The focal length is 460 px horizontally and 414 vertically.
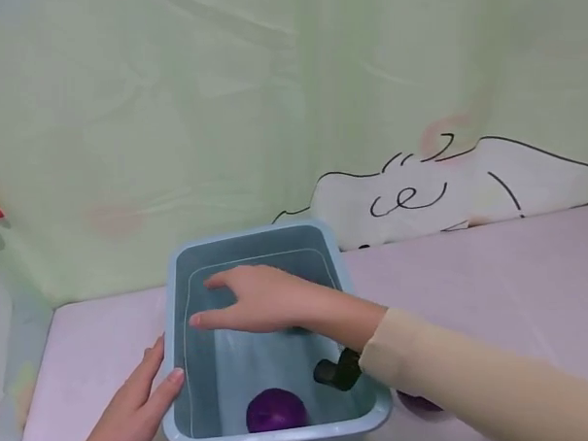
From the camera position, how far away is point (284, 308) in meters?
0.432

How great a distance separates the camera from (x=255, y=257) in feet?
2.215

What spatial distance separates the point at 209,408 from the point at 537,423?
38.5cm

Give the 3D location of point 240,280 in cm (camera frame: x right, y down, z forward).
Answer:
(-5.3, 6.7, 46.2)

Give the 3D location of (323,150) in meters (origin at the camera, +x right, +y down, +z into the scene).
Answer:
(0.038, -0.105, 0.657)

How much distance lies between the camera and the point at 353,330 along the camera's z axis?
1.388 ft

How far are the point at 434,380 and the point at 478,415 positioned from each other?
4.2 centimetres

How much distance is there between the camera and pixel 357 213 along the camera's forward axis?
2.739 ft

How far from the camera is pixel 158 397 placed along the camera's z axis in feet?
1.507

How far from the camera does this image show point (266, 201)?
714mm

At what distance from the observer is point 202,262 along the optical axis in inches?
25.26

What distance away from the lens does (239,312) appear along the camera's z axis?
0.443 m

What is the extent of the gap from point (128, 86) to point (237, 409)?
0.482 m

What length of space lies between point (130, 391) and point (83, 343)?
311 mm

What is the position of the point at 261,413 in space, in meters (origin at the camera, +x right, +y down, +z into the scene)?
(-0.039, 0.260, 0.556)

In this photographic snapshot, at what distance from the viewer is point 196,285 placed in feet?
2.100
